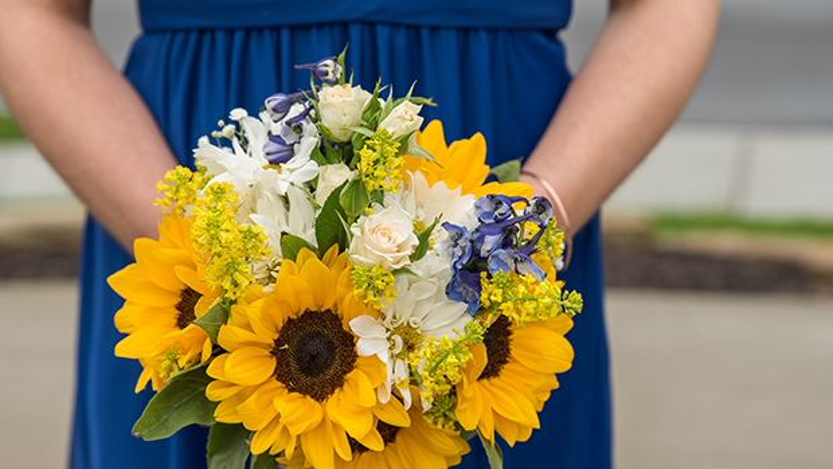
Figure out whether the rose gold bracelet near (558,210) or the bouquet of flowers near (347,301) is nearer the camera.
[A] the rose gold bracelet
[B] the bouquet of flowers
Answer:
B
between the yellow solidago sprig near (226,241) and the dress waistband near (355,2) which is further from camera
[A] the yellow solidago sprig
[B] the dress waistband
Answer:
B
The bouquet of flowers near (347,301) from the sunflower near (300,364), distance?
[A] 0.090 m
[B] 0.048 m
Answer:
B
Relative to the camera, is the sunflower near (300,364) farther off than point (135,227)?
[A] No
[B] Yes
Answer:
A
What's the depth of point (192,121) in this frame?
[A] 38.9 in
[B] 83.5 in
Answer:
A
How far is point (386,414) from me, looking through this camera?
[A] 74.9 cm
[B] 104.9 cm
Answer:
A
